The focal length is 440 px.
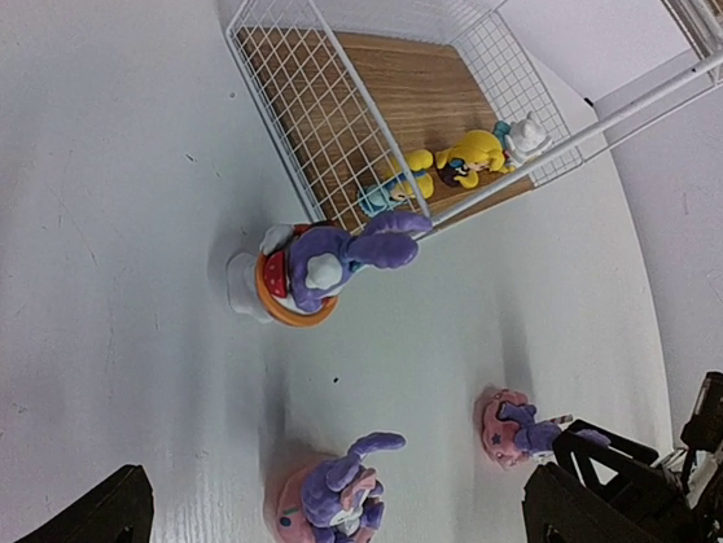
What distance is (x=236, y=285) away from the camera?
228 mm

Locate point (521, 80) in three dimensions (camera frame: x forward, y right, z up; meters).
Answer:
(0.588, 0.240, 0.282)

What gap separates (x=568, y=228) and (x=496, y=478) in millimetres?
336

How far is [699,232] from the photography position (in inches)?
26.05

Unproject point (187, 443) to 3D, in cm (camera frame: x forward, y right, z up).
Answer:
(19.1, -8.3, -8.4)

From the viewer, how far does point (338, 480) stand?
0.16 meters

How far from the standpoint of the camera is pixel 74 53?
0.21 metres

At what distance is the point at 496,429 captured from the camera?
0.30 meters

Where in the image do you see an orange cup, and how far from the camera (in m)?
[314,265], 0.179 m

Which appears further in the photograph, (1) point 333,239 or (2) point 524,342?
(2) point 524,342

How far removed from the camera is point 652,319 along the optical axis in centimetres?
65.9

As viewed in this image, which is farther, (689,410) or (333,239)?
(689,410)

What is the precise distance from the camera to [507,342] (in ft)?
1.19

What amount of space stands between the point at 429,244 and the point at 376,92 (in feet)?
0.43

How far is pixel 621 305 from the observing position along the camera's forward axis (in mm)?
567

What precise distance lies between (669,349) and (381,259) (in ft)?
2.54

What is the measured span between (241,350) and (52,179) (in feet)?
0.45

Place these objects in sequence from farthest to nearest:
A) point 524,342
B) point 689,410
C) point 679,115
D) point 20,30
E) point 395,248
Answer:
point 679,115 → point 689,410 → point 524,342 → point 20,30 → point 395,248
